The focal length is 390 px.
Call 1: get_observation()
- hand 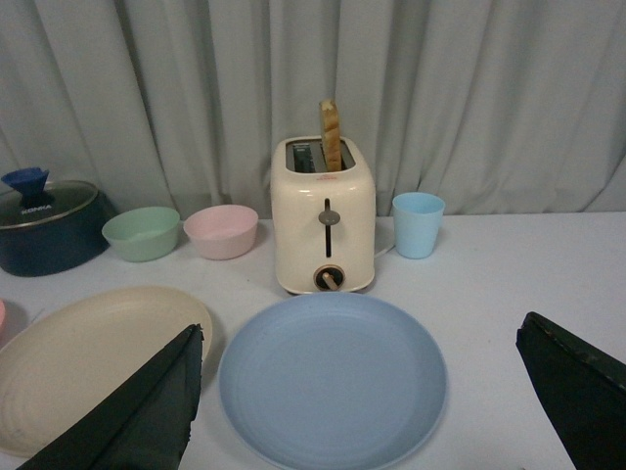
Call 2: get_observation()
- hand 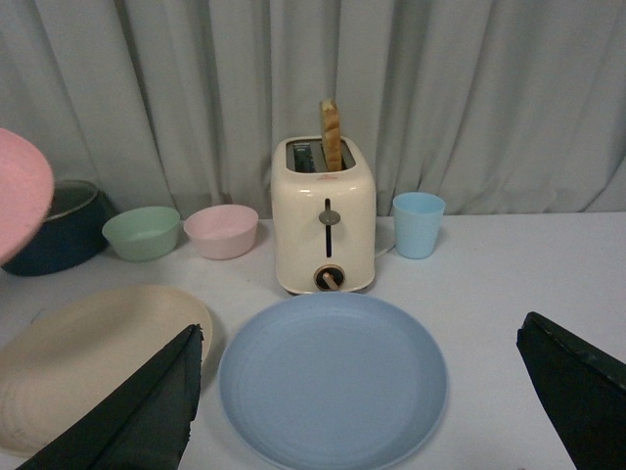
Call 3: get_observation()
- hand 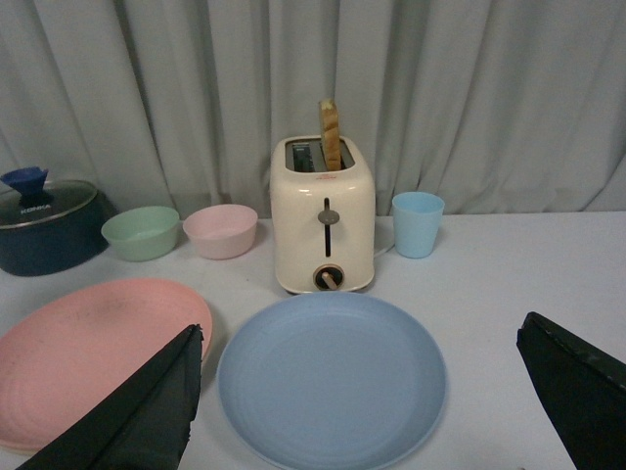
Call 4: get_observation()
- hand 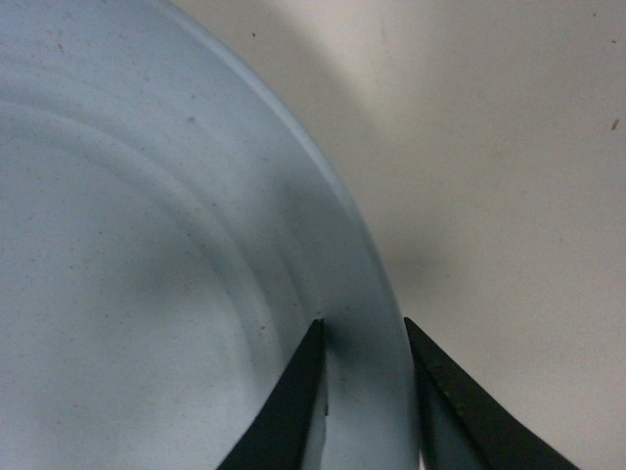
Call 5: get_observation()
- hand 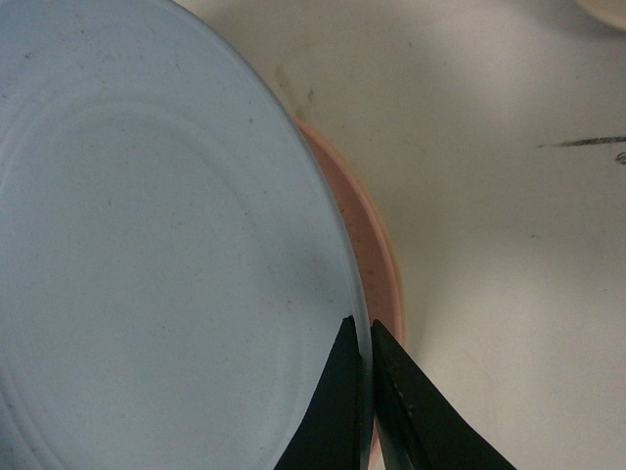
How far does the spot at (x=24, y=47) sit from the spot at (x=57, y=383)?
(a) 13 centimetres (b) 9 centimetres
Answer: a
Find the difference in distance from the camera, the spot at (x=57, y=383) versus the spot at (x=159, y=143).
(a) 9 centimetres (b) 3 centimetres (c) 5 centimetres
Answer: b
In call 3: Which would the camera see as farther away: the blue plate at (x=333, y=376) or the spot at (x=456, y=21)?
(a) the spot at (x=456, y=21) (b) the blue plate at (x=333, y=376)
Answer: a
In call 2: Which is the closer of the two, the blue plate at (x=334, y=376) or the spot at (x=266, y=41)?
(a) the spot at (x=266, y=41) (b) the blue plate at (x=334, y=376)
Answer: b
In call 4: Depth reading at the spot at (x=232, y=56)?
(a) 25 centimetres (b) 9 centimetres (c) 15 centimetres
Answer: b
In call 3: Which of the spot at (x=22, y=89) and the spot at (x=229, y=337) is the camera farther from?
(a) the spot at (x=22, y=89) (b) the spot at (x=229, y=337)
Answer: a
